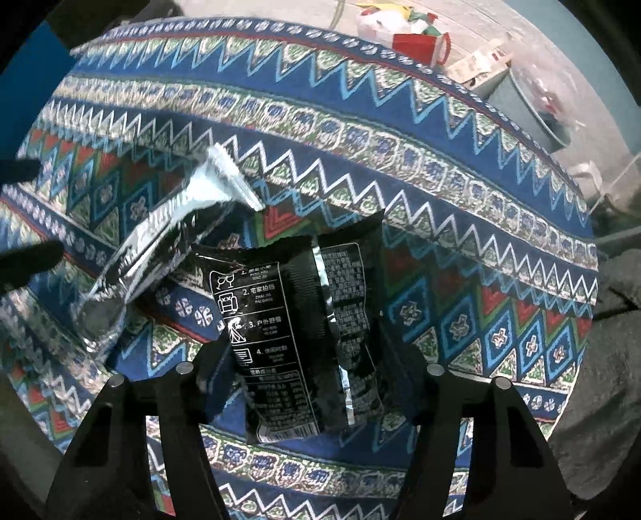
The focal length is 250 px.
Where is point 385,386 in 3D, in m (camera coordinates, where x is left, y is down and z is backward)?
(-0.033, 0.056, -0.095)

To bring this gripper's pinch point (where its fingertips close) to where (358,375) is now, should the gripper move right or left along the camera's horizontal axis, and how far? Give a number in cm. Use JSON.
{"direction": "right", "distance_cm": 1.9}

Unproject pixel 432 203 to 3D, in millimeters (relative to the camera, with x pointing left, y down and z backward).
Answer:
(-74, -34, -134)

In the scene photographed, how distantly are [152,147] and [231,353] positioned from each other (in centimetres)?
14.2

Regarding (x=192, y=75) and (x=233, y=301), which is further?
(x=192, y=75)

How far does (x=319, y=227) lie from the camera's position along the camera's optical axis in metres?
0.133

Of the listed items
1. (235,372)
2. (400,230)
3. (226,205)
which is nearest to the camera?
(235,372)

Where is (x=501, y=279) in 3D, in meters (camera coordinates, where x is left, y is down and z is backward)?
(-0.128, 0.014, -0.129)

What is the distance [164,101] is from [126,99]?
4.6cm

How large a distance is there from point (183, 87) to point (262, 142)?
87 mm

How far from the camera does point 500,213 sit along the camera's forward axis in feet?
0.437

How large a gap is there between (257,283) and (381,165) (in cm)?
10.0

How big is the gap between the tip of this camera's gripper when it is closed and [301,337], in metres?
0.039

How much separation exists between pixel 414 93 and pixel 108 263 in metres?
0.207

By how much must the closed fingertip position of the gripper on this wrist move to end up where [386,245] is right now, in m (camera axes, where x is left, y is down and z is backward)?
(-0.041, -0.044, -0.004)

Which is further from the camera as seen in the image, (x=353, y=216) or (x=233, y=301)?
(x=353, y=216)

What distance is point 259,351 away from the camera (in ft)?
0.295

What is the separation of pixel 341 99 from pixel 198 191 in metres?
0.104

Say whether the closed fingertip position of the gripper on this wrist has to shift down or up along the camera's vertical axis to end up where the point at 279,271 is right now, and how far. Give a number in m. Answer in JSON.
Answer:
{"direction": "up", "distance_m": 0.032}

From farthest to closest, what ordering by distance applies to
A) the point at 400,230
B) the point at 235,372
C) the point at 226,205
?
the point at 400,230
the point at 226,205
the point at 235,372

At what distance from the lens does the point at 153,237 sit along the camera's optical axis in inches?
3.99

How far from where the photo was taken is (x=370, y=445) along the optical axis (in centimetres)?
11.5

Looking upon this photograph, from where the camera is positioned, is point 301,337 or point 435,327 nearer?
point 301,337

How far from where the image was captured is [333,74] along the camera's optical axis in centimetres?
13.0

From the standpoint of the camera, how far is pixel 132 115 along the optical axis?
0.129 metres

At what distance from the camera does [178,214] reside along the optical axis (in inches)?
4.16

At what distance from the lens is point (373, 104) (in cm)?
13.1
